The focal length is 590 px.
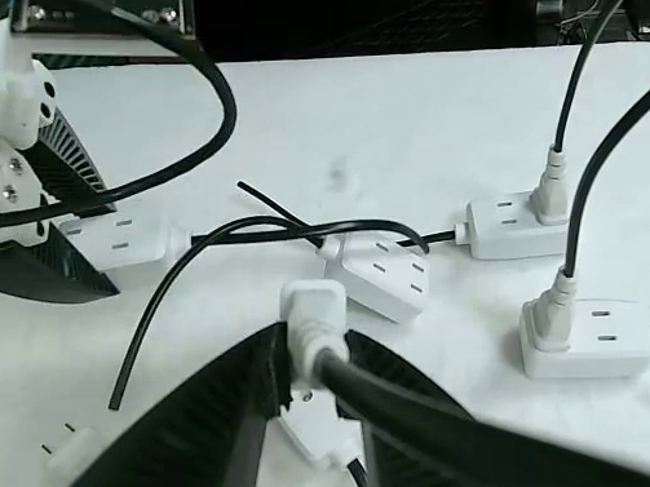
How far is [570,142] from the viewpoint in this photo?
335mm

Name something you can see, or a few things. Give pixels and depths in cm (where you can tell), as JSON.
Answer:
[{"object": "white plug", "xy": [309, 315]}, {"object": "small loose plug", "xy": [67, 443], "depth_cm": 26.6}, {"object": "free outlet", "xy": [379, 274], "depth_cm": 27.4}]

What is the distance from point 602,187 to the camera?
31.1 cm

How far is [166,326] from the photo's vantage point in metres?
0.303

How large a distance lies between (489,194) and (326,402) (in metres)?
0.150

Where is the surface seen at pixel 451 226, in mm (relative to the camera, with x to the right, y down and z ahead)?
(67, -9, 312)

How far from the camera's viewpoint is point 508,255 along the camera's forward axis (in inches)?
11.44

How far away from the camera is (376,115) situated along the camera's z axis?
1.245 ft

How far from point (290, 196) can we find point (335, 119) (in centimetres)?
7.2

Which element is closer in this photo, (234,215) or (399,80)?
(234,215)

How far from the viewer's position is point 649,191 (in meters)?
0.305

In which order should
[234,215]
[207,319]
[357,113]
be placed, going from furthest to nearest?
[357,113] > [234,215] > [207,319]

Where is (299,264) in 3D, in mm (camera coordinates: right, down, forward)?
(-14, 11, 312)

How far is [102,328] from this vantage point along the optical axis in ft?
1.014

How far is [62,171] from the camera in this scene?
22.5 centimetres

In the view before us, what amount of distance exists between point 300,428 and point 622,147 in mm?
232

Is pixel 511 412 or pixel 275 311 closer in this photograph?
pixel 511 412

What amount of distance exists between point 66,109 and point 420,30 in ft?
1.113
